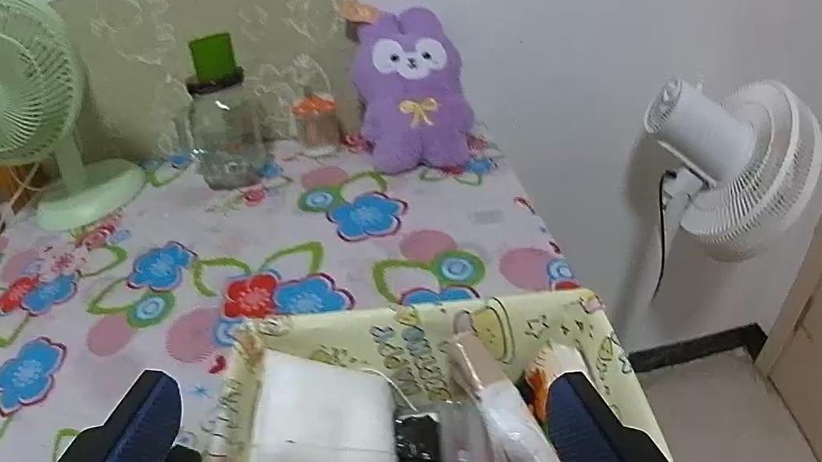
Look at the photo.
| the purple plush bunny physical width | 120 mm |
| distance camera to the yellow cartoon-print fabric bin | 263 mm |
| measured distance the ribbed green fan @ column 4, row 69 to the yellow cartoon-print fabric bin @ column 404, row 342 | 493 mm |
